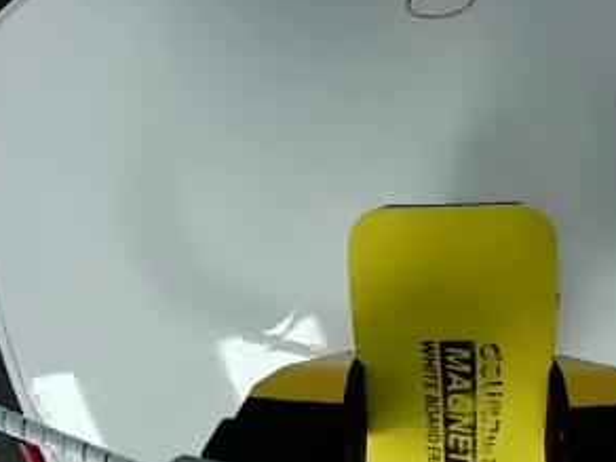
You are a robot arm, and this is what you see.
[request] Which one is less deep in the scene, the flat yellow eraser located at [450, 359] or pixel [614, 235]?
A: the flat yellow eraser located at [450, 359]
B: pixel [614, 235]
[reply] A
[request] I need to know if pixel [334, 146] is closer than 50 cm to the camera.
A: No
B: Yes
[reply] B
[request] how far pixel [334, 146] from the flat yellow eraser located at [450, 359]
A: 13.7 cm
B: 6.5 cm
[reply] A
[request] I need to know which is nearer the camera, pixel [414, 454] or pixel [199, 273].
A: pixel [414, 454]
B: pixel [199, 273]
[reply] A
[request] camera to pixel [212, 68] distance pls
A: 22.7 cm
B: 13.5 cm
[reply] A
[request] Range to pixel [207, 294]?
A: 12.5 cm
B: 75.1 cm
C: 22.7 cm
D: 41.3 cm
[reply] C
